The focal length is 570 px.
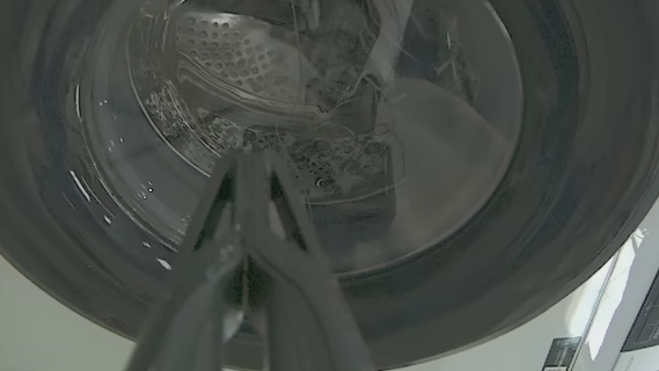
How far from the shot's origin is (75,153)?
378mm

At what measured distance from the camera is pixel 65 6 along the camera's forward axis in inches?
12.30

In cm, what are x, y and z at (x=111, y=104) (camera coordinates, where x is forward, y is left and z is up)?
(37.5, 15.1, 5.6)

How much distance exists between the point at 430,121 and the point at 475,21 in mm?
87

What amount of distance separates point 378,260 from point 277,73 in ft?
0.604

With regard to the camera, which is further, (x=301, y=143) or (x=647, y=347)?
(x=647, y=347)

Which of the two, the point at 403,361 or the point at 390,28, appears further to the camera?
the point at 403,361

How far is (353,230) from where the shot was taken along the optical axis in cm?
48.4

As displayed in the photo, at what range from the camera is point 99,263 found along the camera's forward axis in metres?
0.436

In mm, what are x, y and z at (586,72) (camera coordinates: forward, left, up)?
(345, -147, 66)

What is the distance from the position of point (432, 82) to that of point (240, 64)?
0.131 metres

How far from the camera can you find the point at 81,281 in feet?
1.437

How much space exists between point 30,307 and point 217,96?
0.271 m

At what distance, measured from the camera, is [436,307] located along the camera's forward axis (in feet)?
1.581

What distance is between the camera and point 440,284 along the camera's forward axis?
18.56 inches

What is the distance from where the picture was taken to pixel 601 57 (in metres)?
0.339

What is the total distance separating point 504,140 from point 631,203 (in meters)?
0.086

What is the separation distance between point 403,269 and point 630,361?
29.5cm

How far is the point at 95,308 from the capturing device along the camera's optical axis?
0.456 metres

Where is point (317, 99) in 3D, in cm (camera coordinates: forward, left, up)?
(41.3, 0.9, 6.3)
